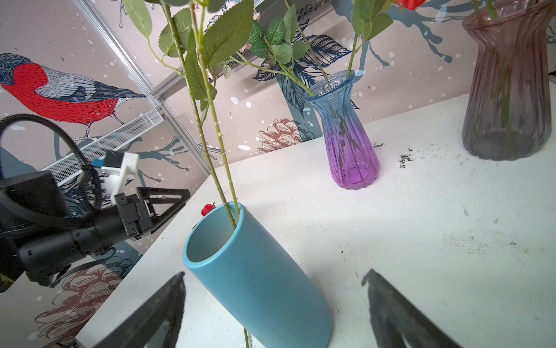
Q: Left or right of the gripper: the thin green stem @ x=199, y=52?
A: Left.
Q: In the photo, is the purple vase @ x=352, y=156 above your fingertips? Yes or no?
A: Yes.
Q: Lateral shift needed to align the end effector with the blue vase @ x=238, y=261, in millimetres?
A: 32 millimetres left.
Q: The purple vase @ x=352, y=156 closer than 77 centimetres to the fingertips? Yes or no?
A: Yes.
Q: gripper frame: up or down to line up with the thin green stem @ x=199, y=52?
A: Up.
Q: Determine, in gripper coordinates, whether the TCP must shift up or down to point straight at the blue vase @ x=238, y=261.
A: Down.
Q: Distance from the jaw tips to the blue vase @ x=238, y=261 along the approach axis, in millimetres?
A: 58 millimetres.
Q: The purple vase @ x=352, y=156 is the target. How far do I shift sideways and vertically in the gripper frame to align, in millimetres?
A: 159 millimetres right and 68 millimetres down.
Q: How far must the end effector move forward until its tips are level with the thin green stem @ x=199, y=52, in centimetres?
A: 12.1 centimetres.
